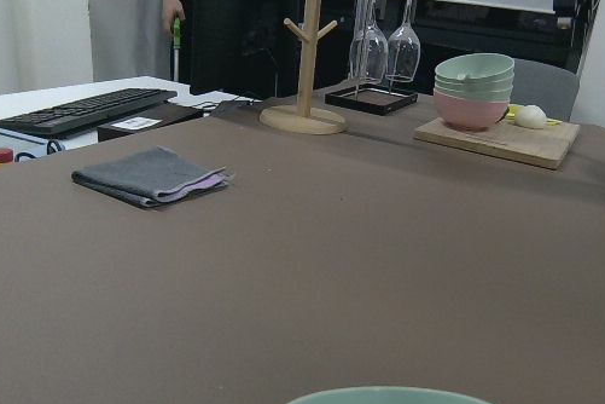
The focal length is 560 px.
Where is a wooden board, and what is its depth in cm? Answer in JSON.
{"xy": [545, 146], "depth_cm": 91.7}
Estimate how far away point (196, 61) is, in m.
0.93
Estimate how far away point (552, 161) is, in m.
0.86
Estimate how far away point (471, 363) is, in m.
0.39
